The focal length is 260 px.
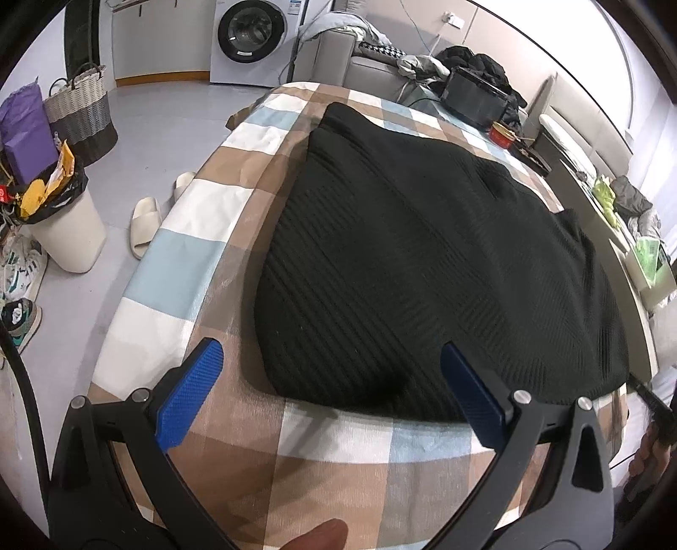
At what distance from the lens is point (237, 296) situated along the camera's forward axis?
0.184 metres

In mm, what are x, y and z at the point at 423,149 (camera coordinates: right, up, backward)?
(137, 176, -344)

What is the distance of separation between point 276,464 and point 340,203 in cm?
20.7

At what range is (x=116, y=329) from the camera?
0.143 meters

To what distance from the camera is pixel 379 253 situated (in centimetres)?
20.6

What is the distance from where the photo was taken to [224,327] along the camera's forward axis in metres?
0.169

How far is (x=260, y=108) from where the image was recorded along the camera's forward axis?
13.98 inches

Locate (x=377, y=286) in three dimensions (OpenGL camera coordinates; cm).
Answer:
(3.3, -1.4, -18.7)

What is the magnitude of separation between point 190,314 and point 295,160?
0.687 ft

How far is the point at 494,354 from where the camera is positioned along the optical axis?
17.9 cm

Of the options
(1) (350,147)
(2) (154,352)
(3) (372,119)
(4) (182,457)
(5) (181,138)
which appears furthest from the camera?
(5) (181,138)

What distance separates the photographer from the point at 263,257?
207 millimetres

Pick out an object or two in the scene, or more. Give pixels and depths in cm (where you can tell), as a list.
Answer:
- white bin (63, 228)
- black ribbed knit garment (423, 253): 22.9 cm
- checked tablecloth (203, 236): 20.5 cm
- red bowl (503, 133): 86.2 cm
- basket (80, 114)
- black box (473, 97): 85.1 cm

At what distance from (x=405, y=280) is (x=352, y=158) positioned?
0.150 m

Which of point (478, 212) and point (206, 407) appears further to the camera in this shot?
point (478, 212)

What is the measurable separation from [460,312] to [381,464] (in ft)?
0.443

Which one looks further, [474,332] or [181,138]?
[181,138]

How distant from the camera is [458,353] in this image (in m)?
0.099
